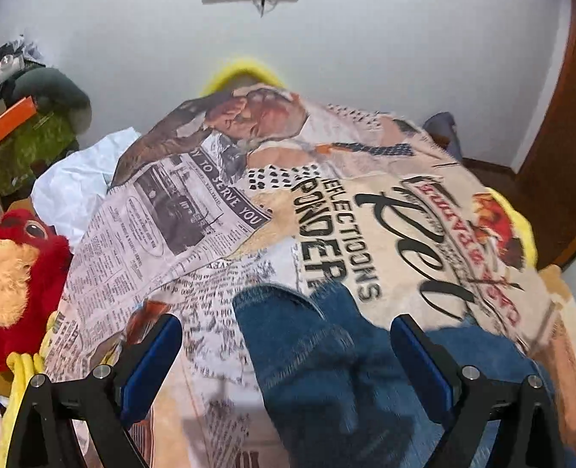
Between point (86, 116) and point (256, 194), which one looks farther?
point (86, 116)

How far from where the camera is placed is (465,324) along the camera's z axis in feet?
0.754

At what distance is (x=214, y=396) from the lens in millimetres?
219

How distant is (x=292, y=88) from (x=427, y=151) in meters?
0.910

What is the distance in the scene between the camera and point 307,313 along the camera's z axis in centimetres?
20.0

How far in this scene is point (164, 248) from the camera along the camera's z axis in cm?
33.7

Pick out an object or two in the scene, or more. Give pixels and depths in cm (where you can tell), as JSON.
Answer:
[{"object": "white cloth", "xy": [71, 191], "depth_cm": 46.9}, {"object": "wooden door", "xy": [575, 148]}, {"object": "green bag", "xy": [28, 148]}, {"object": "newspaper-print spread", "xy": [182, 242], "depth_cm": 35.0}, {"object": "red plush toy", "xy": [3, 285]}]

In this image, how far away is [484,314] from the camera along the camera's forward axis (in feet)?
0.789

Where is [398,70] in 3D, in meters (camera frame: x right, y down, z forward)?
(0.590, -0.878, 1.118)

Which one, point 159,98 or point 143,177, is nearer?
point 143,177

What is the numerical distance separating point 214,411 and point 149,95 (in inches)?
55.80

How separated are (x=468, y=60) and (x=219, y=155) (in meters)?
1.584

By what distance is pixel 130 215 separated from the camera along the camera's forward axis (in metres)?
0.363

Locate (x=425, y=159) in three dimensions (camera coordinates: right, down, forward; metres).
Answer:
(0.298, -0.165, 0.500)

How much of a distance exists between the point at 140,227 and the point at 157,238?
4.1cm

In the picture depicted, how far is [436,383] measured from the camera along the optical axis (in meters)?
0.063

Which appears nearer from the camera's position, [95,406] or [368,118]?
[95,406]

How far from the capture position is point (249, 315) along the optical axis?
0.203 meters
